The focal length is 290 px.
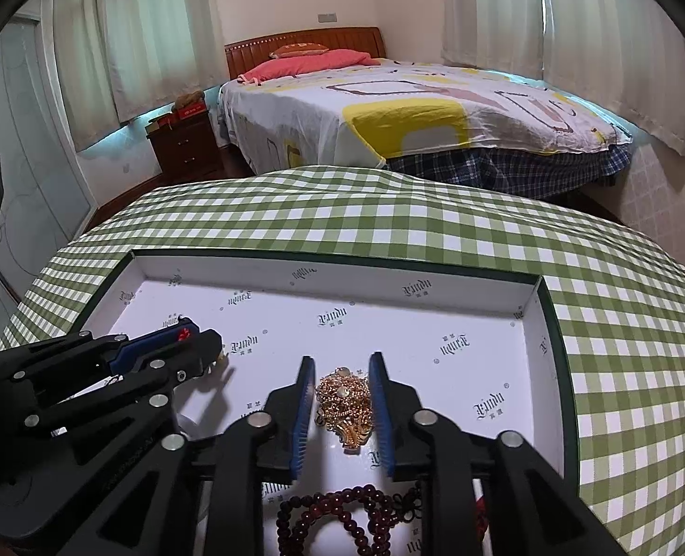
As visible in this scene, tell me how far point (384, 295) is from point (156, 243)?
0.890ft

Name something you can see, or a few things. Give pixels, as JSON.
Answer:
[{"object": "gold chain", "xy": [344, 401]}]

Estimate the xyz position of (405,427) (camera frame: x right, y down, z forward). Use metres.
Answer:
(0.018, 0.043, 0.073)

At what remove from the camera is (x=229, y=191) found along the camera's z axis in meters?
0.34

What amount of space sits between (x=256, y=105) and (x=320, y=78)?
428mm

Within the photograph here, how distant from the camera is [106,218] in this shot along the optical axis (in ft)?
5.51

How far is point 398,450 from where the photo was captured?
66 mm

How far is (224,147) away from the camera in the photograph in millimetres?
1927

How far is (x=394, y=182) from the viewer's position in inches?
13.44

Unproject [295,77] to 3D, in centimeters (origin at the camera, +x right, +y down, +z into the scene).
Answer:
(-27.3, -118.6, 136.9)

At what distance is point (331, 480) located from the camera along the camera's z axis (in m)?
0.11

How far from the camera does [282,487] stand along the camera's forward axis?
0.354 ft

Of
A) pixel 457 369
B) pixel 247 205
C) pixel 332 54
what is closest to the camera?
pixel 457 369

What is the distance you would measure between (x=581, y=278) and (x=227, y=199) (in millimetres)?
379

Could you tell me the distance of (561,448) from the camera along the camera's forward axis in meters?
0.08

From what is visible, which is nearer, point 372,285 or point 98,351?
point 98,351

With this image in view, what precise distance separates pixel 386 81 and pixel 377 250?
2.046 feet

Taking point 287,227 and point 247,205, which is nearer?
point 287,227
